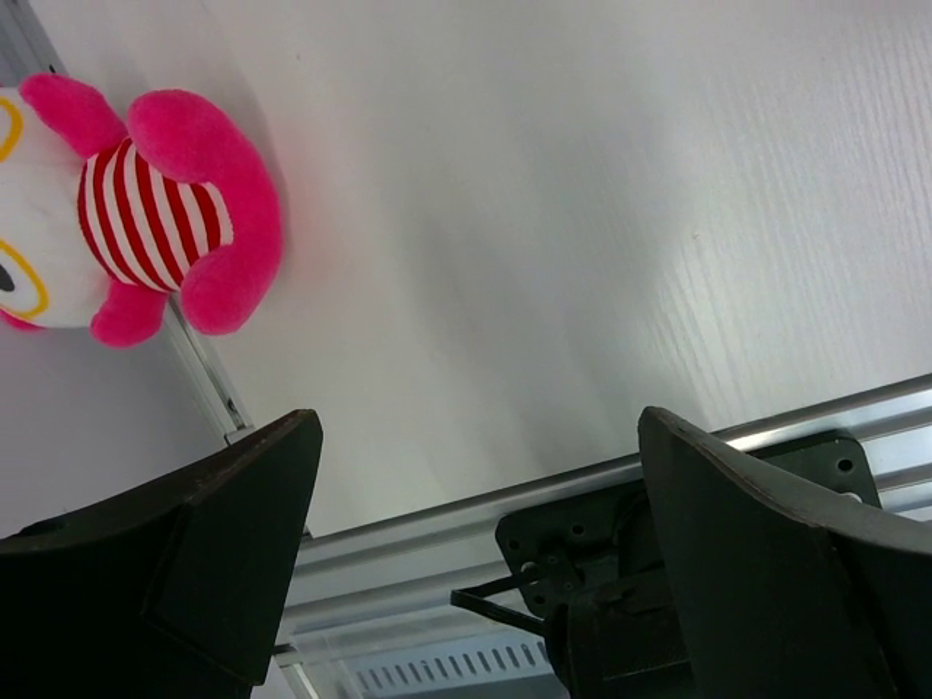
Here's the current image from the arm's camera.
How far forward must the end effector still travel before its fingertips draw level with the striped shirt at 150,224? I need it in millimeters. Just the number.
138

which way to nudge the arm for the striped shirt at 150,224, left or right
left

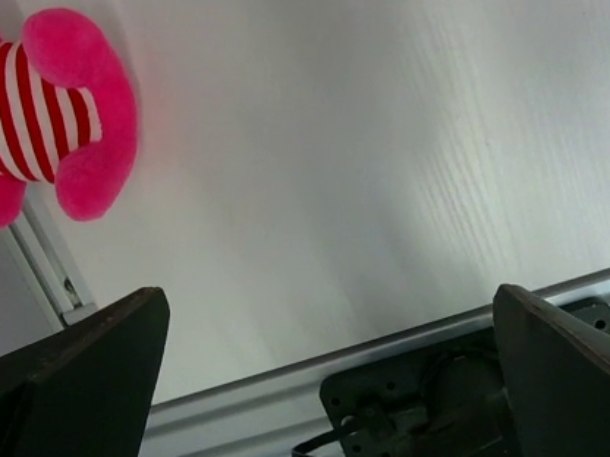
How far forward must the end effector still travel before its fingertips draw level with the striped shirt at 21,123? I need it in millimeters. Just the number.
158

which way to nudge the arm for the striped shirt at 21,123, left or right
left

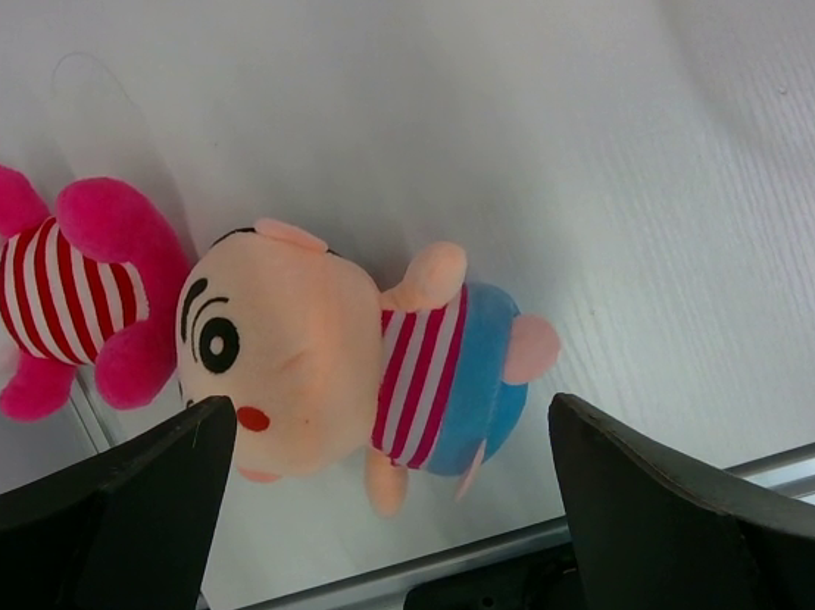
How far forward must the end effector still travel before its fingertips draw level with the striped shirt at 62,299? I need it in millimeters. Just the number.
111

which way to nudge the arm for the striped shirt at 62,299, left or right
left

